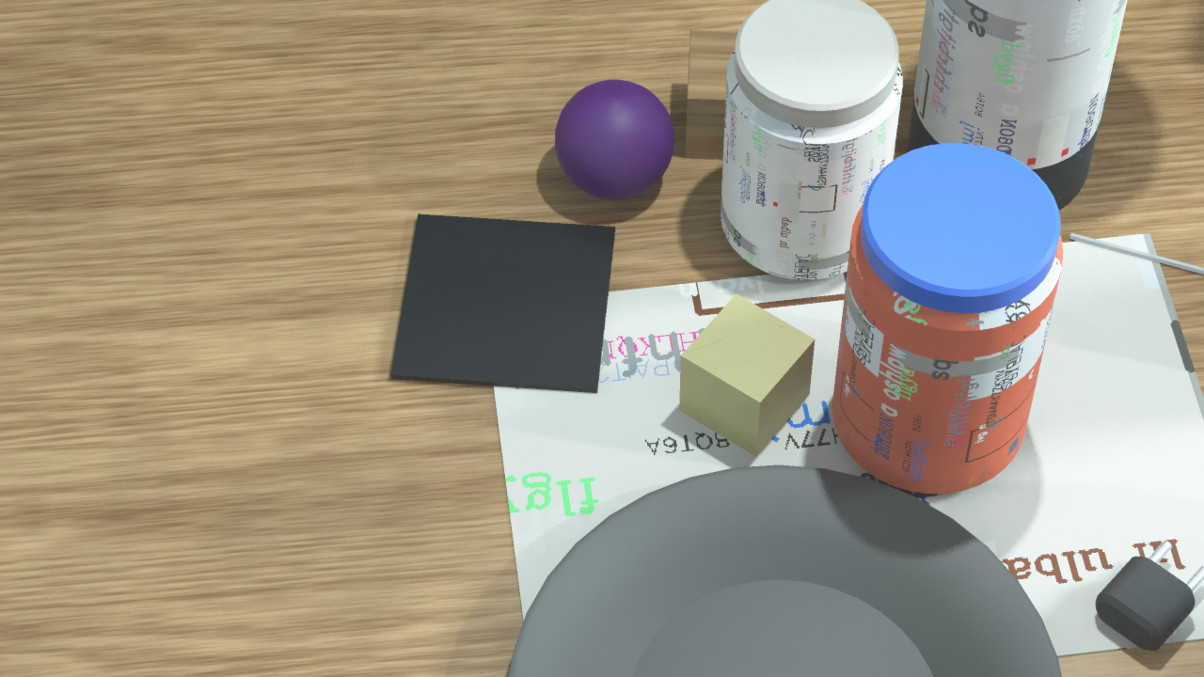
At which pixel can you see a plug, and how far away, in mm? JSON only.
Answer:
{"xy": [1147, 600], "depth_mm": 1066}

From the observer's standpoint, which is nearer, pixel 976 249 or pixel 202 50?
pixel 976 249

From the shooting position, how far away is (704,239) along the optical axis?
120.9 centimetres

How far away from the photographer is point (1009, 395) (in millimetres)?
1069

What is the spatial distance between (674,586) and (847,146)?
205 mm

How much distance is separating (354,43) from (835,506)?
36.5cm

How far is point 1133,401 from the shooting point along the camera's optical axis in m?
1.150

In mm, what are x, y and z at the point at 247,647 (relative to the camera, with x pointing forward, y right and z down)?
(1081, -150, 130)

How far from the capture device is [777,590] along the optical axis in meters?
1.089

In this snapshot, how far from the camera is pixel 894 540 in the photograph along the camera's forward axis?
1.093 m

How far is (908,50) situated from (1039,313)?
11.07 inches

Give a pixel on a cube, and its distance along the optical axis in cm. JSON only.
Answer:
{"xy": [746, 374], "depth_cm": 111.0}

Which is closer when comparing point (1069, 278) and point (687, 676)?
point (687, 676)

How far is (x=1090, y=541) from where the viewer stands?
3.633ft

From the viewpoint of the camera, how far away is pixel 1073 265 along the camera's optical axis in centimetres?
119.7

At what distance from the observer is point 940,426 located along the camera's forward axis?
107.3 cm

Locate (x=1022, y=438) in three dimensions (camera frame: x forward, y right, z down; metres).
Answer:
(1.126, 0.185, 0.044)

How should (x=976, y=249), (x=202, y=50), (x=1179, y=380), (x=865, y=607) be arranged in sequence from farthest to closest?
(x=202, y=50)
(x=1179, y=380)
(x=865, y=607)
(x=976, y=249)

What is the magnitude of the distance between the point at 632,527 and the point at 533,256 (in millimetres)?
166
